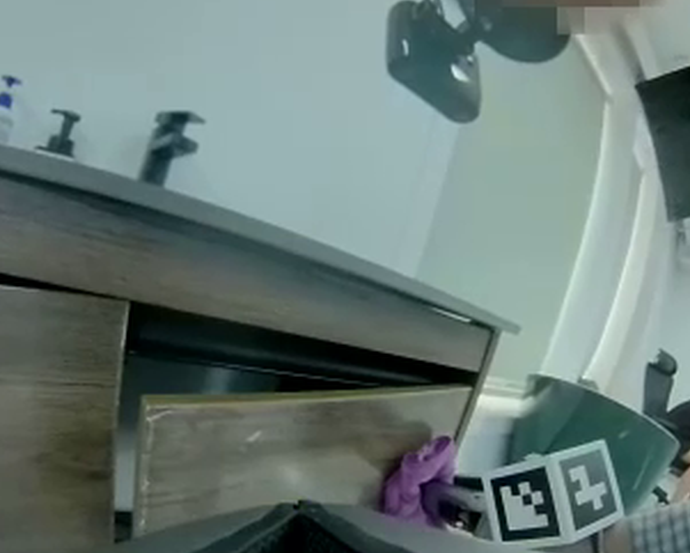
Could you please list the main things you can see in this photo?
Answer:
I can see a vanity cabinet with a partly open drawer, a dark tap, two pump bottles, a purple cloth, a white cube with black marker patterns and a greenish bin-like container.
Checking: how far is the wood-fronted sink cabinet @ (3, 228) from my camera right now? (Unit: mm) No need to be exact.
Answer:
133 millimeters
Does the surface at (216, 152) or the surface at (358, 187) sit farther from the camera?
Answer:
the surface at (358, 187)
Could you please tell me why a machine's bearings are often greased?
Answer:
Grease reduces friction and wear between the moving parts and helps keep out dirt and moisture.
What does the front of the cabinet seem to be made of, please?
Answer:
It seems to be made of wood or a wood-effect laminate, with visible grain.
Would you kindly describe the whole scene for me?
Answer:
This is a tilted, wide-angle view of what looks like a washroom, with pale walls and a long counter. There is a dark tap and some pump bottles at the back, and storage underneath. The edges of the picture are curved by the lens, and parts of other equipment show around the border.
